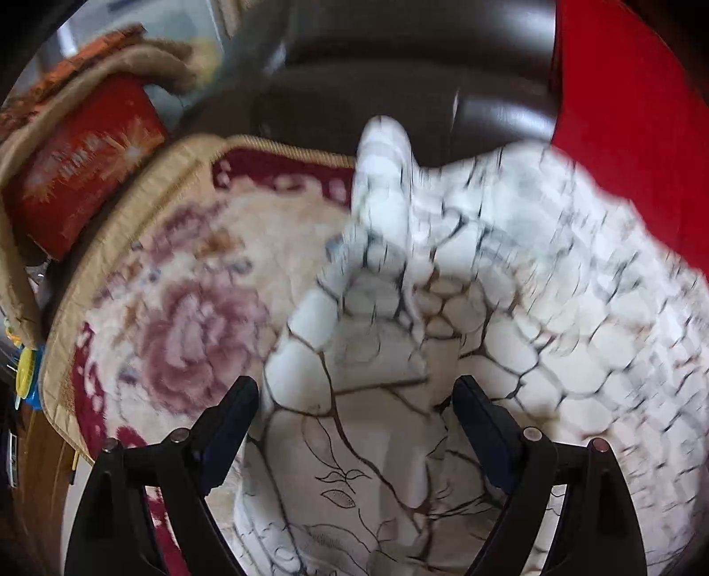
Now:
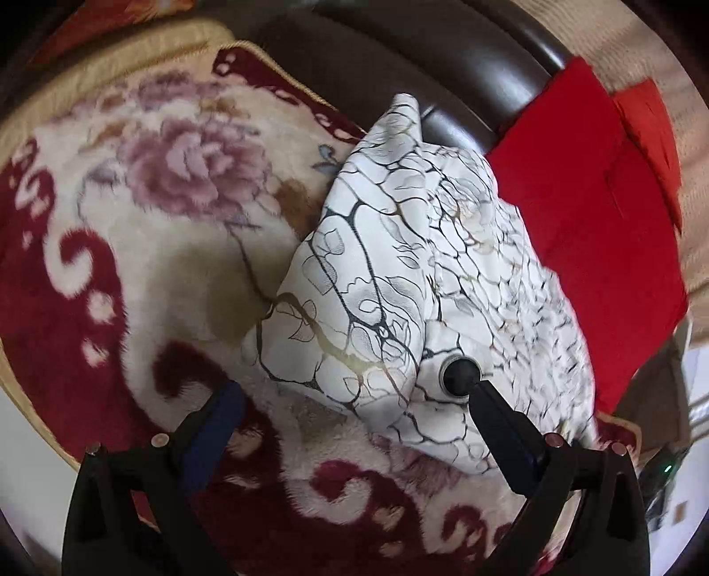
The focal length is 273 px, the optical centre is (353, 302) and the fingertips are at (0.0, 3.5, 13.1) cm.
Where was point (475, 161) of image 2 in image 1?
[530, 175]
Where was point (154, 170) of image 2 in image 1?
[157, 365]
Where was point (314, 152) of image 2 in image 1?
[319, 259]
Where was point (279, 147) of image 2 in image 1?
[275, 274]
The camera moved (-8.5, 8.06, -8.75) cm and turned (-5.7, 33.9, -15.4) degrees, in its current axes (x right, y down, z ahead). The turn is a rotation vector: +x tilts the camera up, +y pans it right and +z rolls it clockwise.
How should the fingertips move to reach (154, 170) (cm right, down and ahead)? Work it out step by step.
Match in image 1: (157, 365)
Lens distortion: too large to triangulate
Depth by eye ≈ 14.9 cm
Right of the camera ≈ -15.3 cm
Down from the camera ≈ -10.2 cm
From the fingertips = (right, down, depth) - fingertips = (-15.3, -10.2, 14.9) - (0.0, 3.5, 13.1) = (-15.3, -13.7, 1.8) cm
If I closed now, would that point be between the fingertips? no
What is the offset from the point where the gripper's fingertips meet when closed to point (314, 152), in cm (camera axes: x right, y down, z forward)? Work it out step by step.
Match in image 1: (319, 259)
Lens distortion: significant, but it mostly cancels in the depth
Without the rotation = (319, 259) rotated by (5.7, -33.9, 15.4) degrees = (138, 176)
Shift in x = 138 - 314 = -176 px
Pixels from centre = 138 - 353 = -215 px
Depth = (focal length · move right - pixels from centre · move ahead) / shift = (273 · (-8.5) - (-215) · (-8.75)) / (-176) = (-2320.5 - 1881.25) / (-176) = -4201.75 / (-176) = 23.9 cm
Right of the camera ≈ -3.9 cm
Down from the camera ≈ -14.8 cm
From the fingertips = (right, down, depth) - fingertips = (-3.9, -14.8, 23.9) - (0.0, 3.5, 13.1) = (-3.9, -18.3, 10.8) cm
If I closed now, would that point be between the fingertips? no
